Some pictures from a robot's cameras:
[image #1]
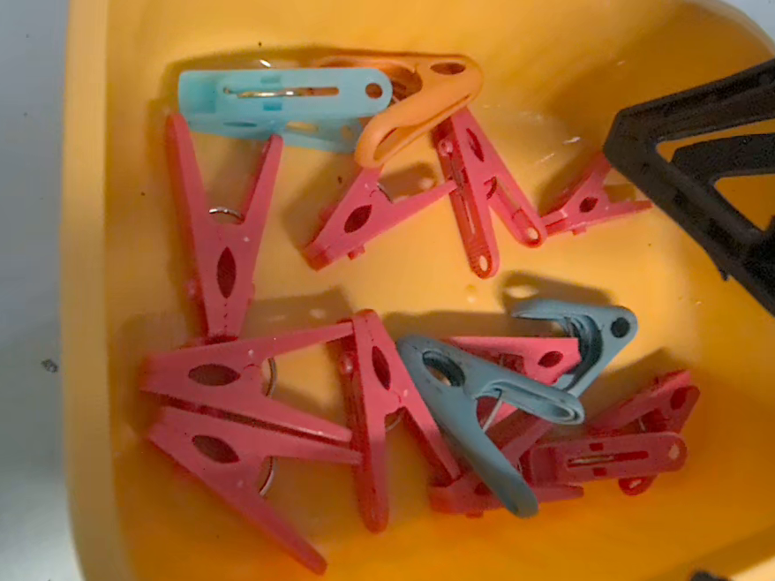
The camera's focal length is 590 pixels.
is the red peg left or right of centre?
left
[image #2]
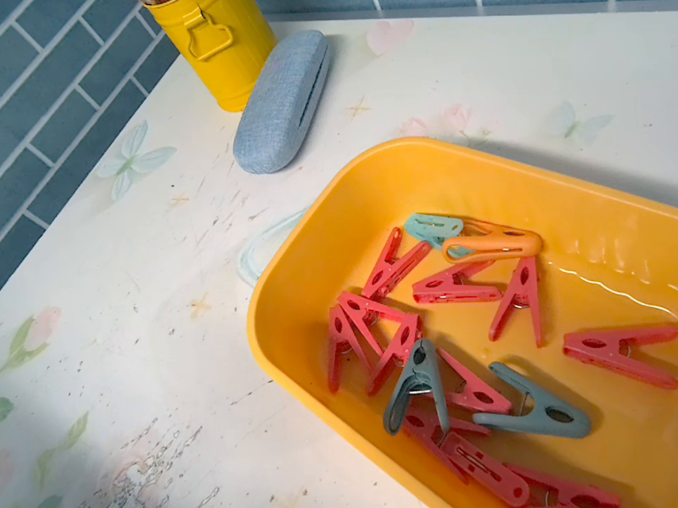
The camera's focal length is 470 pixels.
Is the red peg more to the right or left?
right
